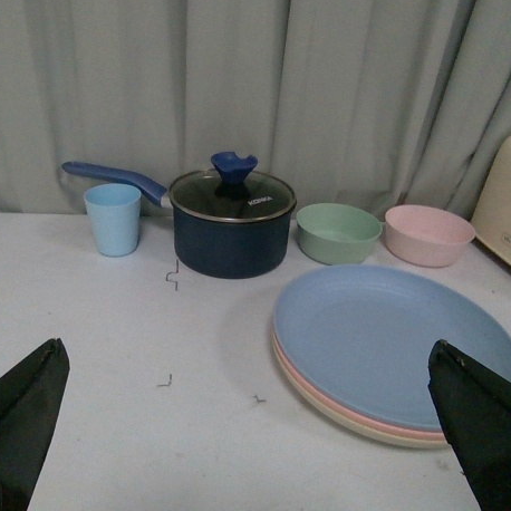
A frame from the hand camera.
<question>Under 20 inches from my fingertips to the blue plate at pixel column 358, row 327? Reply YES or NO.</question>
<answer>YES</answer>
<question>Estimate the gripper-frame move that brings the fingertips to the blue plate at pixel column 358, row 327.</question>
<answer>6.5 inches to the right, 9.7 inches down, 11.8 inches forward</answer>
